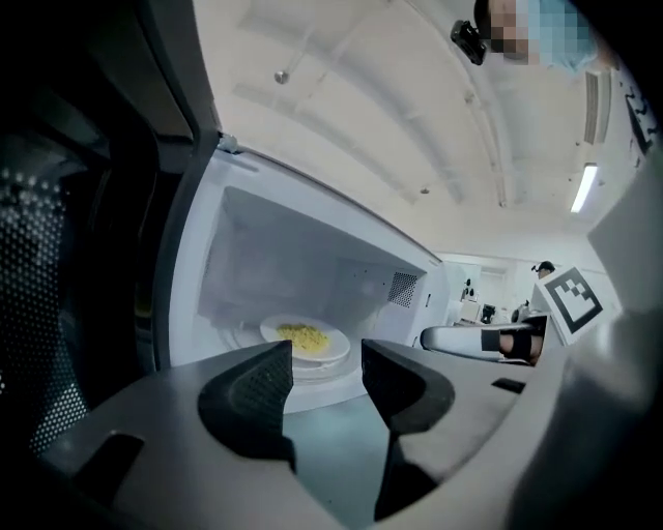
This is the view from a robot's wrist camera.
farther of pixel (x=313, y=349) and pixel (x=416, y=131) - pixel (x=416, y=131)
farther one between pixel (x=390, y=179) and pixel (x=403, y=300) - pixel (x=390, y=179)
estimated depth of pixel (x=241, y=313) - 291 mm
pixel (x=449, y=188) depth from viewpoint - 3233 mm
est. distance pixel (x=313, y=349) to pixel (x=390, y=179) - 4501 mm
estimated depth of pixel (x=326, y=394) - 164 mm
